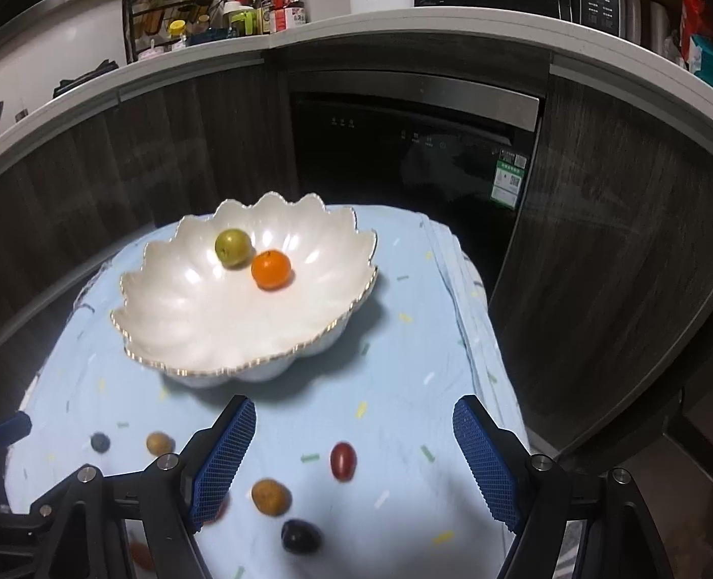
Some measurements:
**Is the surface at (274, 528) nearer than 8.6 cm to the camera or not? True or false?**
false

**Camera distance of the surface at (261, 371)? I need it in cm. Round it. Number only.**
21

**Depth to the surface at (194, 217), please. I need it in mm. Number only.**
370

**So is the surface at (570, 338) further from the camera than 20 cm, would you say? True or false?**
true

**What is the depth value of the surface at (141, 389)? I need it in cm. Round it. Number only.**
25

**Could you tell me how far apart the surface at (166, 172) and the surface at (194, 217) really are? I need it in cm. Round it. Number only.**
35

